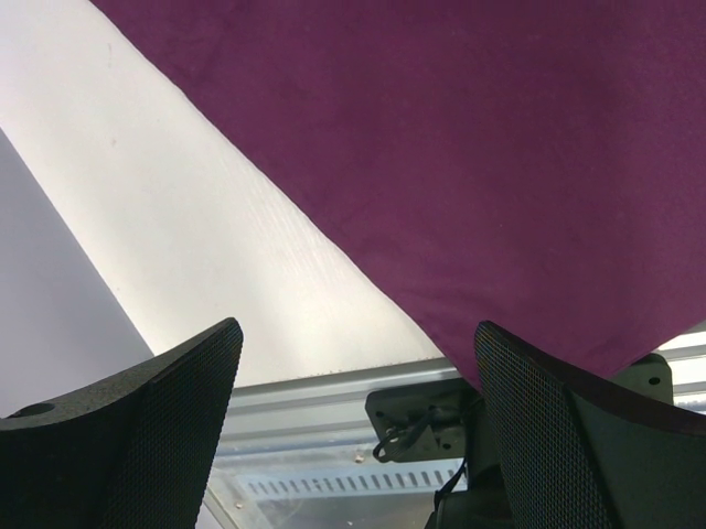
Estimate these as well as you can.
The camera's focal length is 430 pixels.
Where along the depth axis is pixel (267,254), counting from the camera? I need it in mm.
That's 279 millimetres.

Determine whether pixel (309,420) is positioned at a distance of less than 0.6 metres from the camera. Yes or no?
Yes.

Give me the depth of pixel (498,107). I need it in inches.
About 8.3 inches from the camera.

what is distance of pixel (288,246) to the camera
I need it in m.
0.273 metres from the camera.

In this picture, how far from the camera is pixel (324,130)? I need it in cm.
Close to 23.0 centimetres.

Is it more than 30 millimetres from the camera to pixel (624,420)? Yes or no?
Yes.

